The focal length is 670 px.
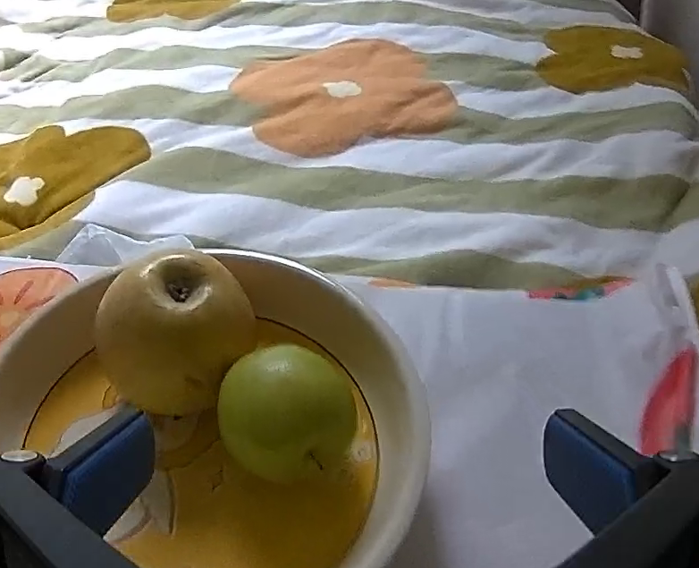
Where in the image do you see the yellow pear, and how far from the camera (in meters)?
(175, 331), 0.261 meters

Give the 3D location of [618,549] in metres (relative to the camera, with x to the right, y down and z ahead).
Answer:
(0.031, 0.031, 0.069)

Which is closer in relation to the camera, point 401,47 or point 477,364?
point 477,364

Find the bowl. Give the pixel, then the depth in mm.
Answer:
[408,389], 269 mm

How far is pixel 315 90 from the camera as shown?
0.825 meters

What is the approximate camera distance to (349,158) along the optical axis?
29.06 inches

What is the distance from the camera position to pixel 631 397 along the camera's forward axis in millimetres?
293

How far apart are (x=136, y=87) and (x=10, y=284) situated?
22.23 inches

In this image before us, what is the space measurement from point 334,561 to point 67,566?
0.649 ft

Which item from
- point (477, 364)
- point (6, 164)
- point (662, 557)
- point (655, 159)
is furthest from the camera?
point (6, 164)

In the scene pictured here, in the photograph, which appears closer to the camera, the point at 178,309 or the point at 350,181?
the point at 178,309

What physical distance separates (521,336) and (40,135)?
70.7 centimetres

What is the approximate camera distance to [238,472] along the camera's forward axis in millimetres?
274

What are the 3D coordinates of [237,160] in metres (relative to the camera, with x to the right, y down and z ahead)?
(-0.125, -0.138, 0.730)

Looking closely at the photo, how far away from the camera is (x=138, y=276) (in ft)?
0.889

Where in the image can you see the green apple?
[286, 413]

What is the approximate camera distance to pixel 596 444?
11.3 cm

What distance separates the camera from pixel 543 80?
33.30 inches

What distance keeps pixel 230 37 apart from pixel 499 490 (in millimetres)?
849

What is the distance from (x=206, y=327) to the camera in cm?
26.5
